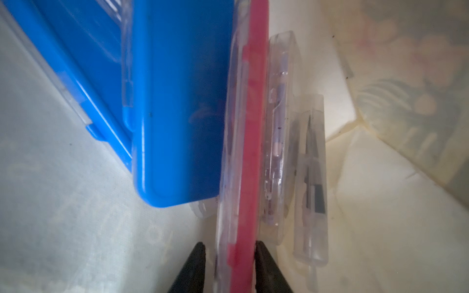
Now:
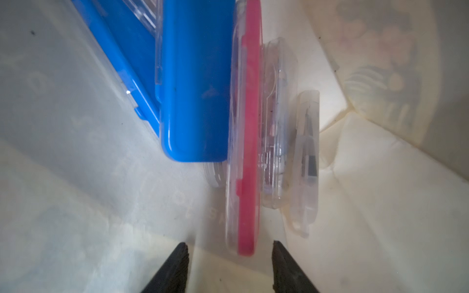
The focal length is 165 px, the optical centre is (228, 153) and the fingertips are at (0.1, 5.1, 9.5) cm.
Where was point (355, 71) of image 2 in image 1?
[373, 82]
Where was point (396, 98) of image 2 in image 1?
[422, 122]
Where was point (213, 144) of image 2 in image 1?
[201, 180]
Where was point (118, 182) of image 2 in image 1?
[62, 231]
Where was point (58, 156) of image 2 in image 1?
out of view
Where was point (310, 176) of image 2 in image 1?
[317, 213]
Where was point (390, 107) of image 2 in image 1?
[412, 131]
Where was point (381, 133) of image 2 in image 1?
[396, 158]
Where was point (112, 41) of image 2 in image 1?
[47, 30]
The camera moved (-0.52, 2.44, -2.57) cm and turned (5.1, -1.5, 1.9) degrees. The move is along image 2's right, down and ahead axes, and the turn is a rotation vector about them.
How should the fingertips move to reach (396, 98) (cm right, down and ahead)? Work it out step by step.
Match in image 1: (422, 122)
Lens distortion: small
Corrected for the turn = (422, 122) rotated by (-5.1, 1.5, -1.9) degrees = (429, 130)
Parallax in x = 429 − 396 = 33 px
Pixels from centre = 429 − 228 = 201 px
Depth = (focal length × move right − pixels from centre × move ahead) ÷ parallax = (165 × (-0.52) − 201 × (-2.57)) ÷ 33 = (-85.8 − (-516.57)) ÷ 33 = 430.77 ÷ 33 = 13.1 cm
Right of the camera ≈ 13.5 cm
Down from the camera ≈ -4.2 cm
Offset = (right, down, depth) − fingertips = (13.5, -4.2, 13.1) − (0.1, 5.1, 9.5) = (13.4, -9.3, 3.6) cm
Between the fingers? no
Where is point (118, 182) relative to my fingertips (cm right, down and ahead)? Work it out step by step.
Match in image 1: (62, 231)
Lens distortion: small
Corrected for the turn = (62, 231) rotated by (-5.1, 1.5, -1.9) degrees = (66, 253)
Parallax in y = 253 − 182 = 71 px
Pixels from centre = 253 − 153 = 100 px
Depth = (focal length × move down − pixels from centre × move ahead) ÷ parallax = (165 × 2.44 − 100 × (-2.57)) ÷ 71 = (402.6 − (-257)) ÷ 71 = 659.6 ÷ 71 = 9.3 cm
Right of the camera = (x − centre x) × depth ÷ focal length = (118 − 228) × 9.3 ÷ 165 = -6.2 cm
Down from the camera = (y − centre y) × depth ÷ focal length = (182 − 153) × 9.3 ÷ 165 = 1.6 cm
Offset = (right, down, depth) − fingertips = (-6.2, 1.6, 9.3) − (0.1, 5.1, 9.5) = (-6.3, -3.5, -0.2) cm
Between the fingers? no
